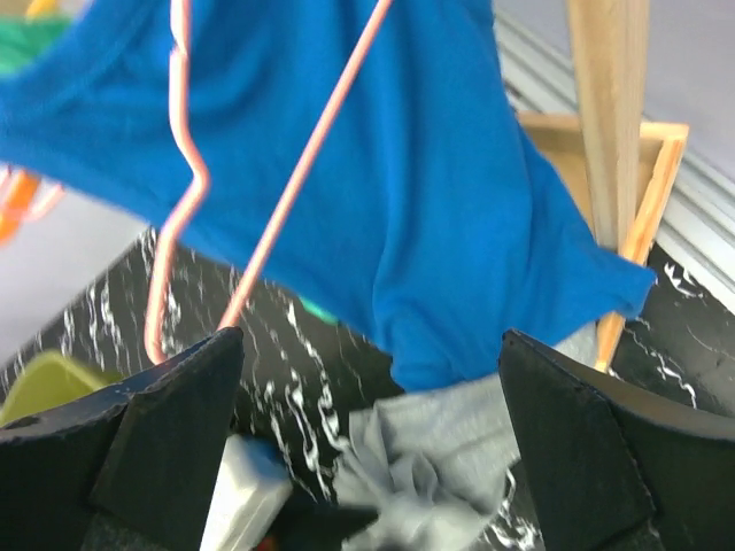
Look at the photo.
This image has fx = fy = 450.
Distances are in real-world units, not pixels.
Measured point to point, pixel (154, 410) and pixel (134, 18) are 21.9 centimetres apart.
Measured point to point, pixel (417, 260) and pixel (316, 467) are 28.9 centimetres apart.
Measured point to point, pixel (554, 307) and pixel (296, 448) are 35.7 centimetres apart.
The camera sees pixel (134, 18) at a depth of 22.3 centimetres.
From the camera's viewpoint, the closer of pixel (229, 257) and pixel (316, 467) is pixel (229, 257).
